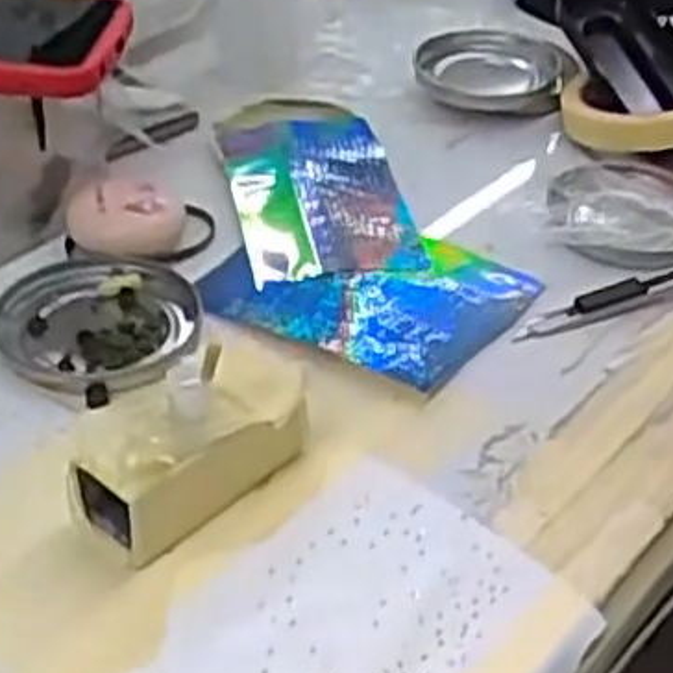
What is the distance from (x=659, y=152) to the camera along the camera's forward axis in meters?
0.576

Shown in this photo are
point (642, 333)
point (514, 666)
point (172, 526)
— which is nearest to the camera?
point (514, 666)

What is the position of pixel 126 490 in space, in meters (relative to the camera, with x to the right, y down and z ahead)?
(-0.065, 0.048, 0.360)

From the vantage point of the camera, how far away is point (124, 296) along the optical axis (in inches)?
19.33

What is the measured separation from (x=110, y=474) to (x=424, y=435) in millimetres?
122

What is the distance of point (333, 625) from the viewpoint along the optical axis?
0.356m

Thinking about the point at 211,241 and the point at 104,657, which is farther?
the point at 211,241

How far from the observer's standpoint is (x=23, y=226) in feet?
1.728

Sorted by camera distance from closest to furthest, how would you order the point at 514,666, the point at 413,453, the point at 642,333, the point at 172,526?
the point at 514,666
the point at 172,526
the point at 413,453
the point at 642,333

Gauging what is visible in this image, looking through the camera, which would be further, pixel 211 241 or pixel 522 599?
pixel 211 241

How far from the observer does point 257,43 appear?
688 millimetres

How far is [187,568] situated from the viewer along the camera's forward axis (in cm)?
37.5

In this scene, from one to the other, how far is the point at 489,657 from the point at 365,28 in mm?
470

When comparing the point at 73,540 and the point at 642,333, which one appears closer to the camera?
the point at 73,540

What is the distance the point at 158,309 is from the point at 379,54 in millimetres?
275

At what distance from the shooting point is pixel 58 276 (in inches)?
19.67

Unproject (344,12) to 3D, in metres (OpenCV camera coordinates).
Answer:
(0.007, -0.203, 0.748)

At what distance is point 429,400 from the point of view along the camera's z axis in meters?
0.440

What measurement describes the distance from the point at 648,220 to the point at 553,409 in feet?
0.486

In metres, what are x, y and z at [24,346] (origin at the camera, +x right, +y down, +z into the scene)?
(-0.122, 0.005, 0.468)

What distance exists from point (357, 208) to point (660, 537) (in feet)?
0.762

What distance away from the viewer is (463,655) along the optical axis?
34.5 centimetres

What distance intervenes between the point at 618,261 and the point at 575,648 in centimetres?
21.9
